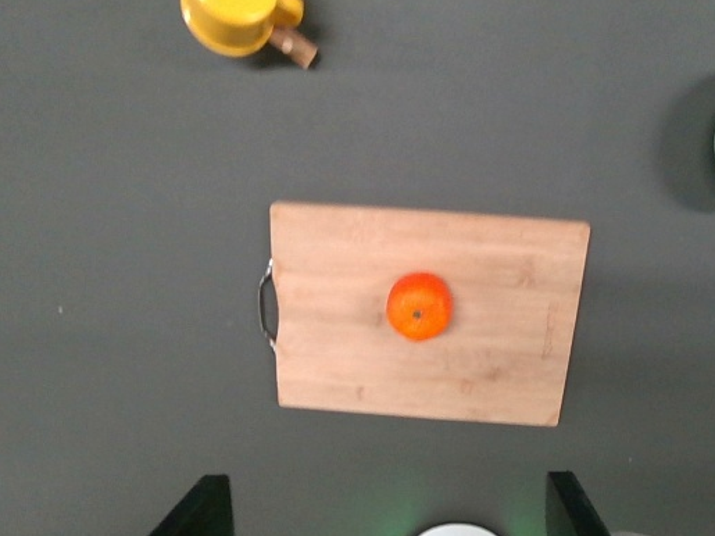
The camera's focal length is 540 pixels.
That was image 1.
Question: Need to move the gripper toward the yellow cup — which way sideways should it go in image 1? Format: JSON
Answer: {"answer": "left"}

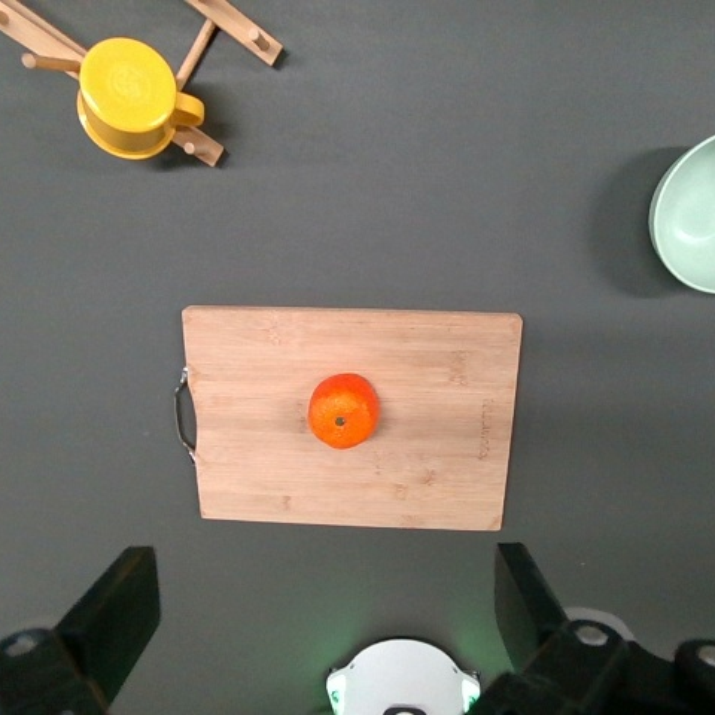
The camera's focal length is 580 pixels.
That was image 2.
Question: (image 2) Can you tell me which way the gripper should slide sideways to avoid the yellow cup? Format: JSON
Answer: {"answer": "right"}

